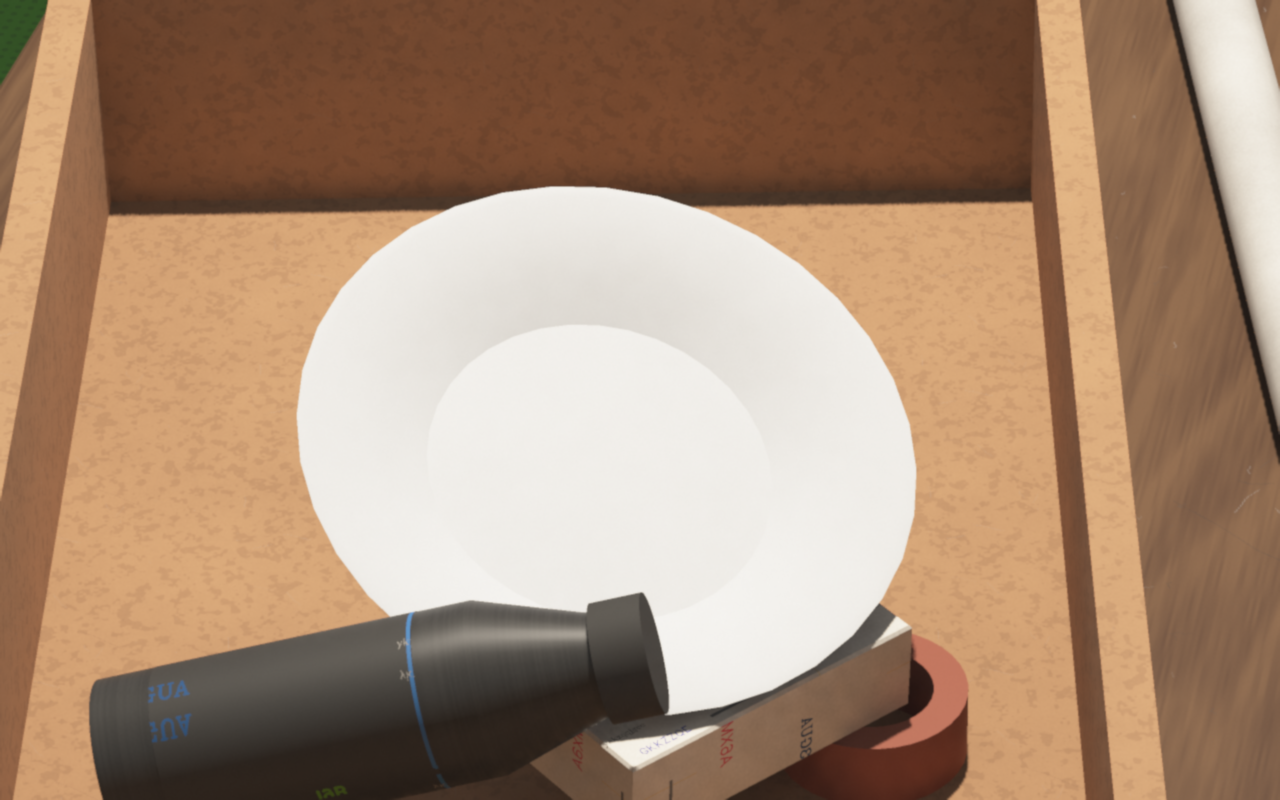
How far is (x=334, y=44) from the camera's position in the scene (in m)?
1.571

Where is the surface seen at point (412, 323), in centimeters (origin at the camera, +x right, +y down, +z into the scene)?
(-5.8, -2.0, 137.5)

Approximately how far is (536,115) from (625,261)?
195 millimetres

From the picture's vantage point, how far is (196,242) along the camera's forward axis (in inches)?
62.40

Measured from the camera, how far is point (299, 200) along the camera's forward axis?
1.602 meters

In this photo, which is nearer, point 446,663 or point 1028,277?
point 446,663

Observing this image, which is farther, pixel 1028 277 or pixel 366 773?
pixel 1028 277

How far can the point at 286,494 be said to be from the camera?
4.862ft

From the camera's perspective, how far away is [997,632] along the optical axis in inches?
56.07

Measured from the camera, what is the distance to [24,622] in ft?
4.604

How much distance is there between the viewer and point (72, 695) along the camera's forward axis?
1412 millimetres

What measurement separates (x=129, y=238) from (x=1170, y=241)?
0.308 meters

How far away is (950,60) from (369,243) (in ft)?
0.590

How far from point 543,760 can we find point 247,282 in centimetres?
27.3

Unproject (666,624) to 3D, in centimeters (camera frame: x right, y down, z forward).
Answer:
(0.7, 5.6, 134.5)

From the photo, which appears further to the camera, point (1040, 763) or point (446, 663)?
point (1040, 763)

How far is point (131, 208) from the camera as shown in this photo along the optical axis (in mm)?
1601

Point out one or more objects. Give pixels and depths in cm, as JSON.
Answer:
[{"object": "bottle", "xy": [378, 704], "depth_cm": 127.3}]
